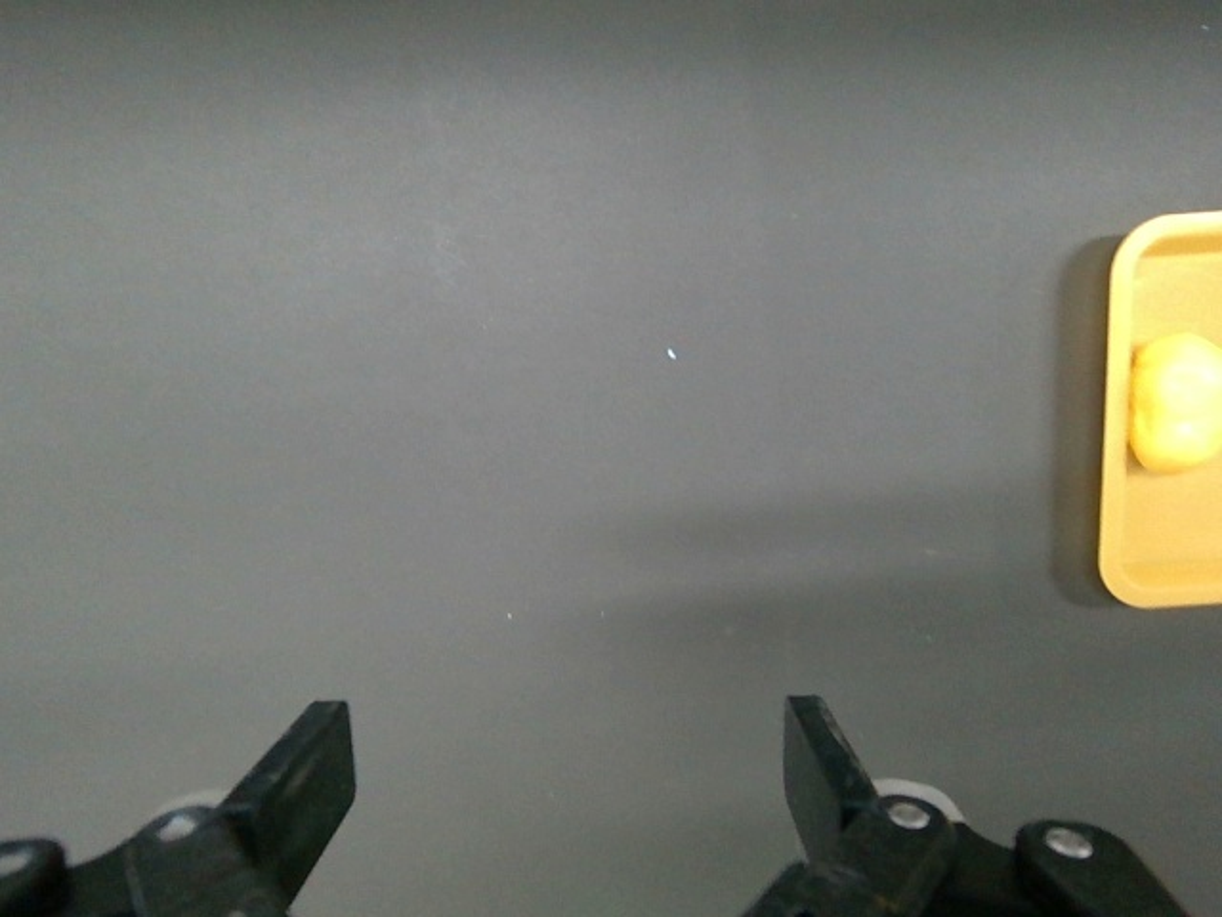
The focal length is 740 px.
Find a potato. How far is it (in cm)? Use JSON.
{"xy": [1177, 402], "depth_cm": 47.2}
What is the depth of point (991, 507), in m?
0.527
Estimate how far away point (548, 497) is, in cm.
52.3
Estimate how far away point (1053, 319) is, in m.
0.506
